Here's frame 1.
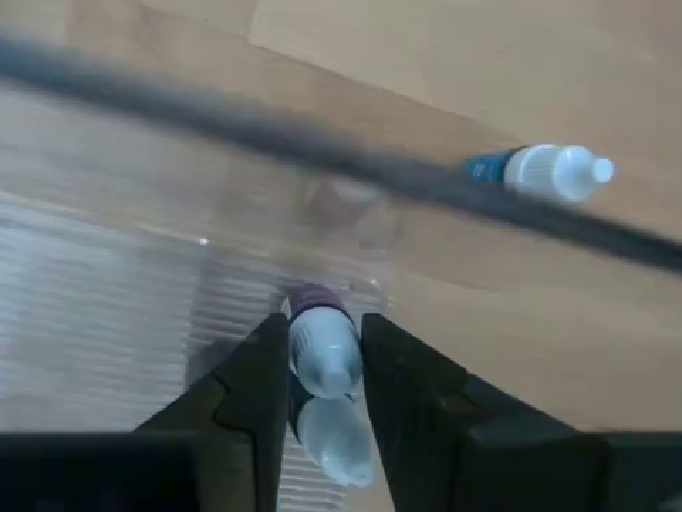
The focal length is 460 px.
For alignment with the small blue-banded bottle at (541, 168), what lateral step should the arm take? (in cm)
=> Right by 6.0 centimeters.
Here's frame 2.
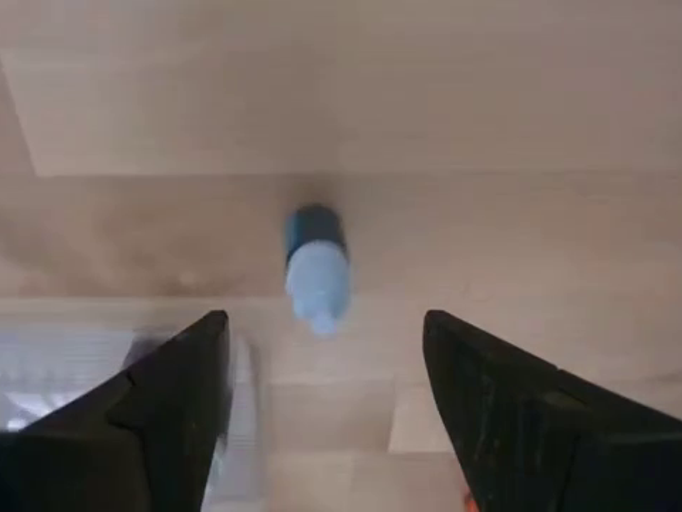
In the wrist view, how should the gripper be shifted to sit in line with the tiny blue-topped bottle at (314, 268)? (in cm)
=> Left by 0.4 centimeters / up by 0.8 centimeters.
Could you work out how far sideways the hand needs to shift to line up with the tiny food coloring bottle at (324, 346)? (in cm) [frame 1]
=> Left by 0.3 centimeters.
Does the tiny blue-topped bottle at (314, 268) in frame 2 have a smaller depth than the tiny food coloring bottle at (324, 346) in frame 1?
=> No.
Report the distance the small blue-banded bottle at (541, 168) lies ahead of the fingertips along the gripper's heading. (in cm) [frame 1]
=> About 3.3 centimeters.
